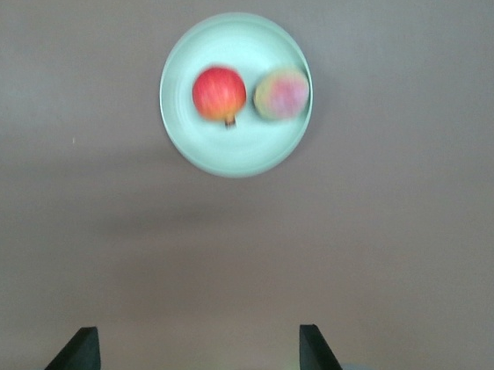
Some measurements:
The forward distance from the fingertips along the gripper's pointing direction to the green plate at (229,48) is 36 centimeters.
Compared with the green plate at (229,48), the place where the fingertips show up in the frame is lower.
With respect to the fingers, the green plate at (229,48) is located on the right.
